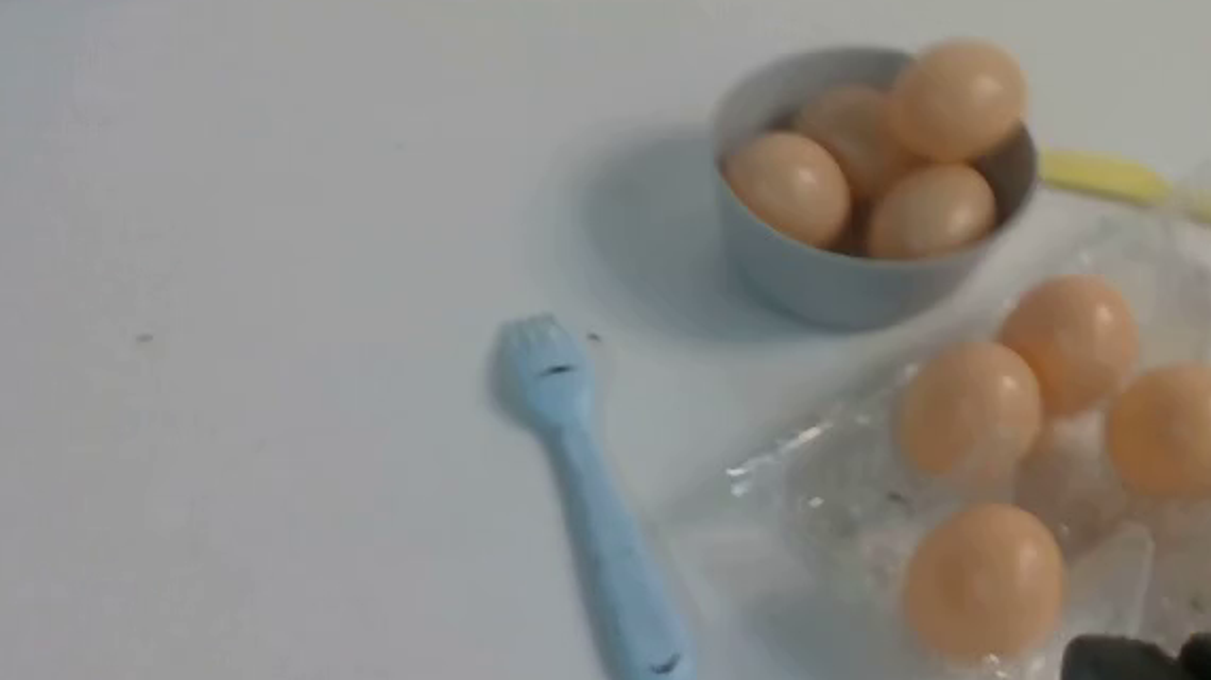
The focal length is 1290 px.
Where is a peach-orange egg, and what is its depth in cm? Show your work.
Position in the image: (787, 177)
Opposite edges: (751, 142), (840, 231)
Size in the image = sqrt((840 - 751)^2 + (231 - 142)^2) = 126 px
True size ≈ 4.7 cm
Distance from the camera = focal length * true size / size in the image = 1290 * 4.7 / 126 = 48.1 cm
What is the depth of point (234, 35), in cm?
59.3
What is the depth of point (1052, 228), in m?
0.53
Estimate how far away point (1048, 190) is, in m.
0.54
